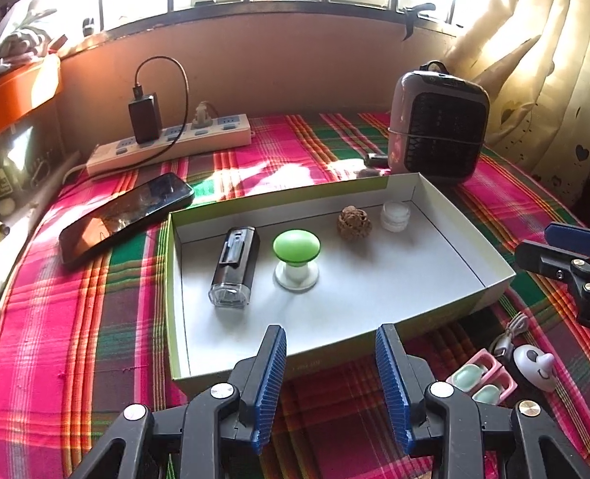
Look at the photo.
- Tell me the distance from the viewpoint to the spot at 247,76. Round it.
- 49 centimeters.
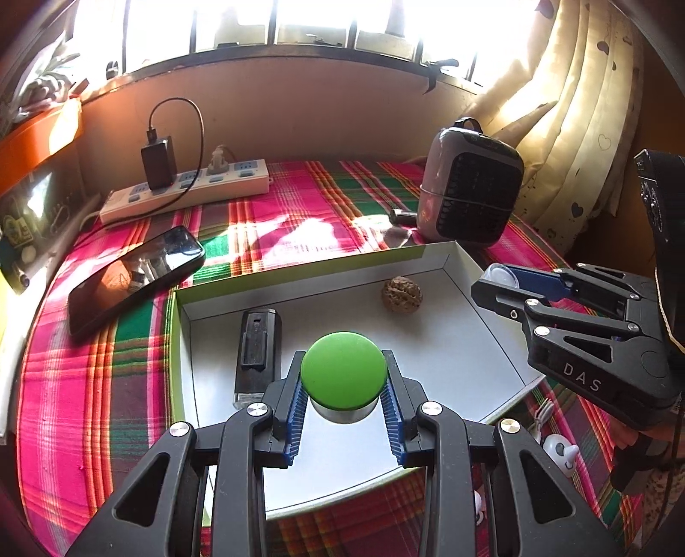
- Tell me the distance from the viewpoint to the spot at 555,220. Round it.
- 64 centimeters.
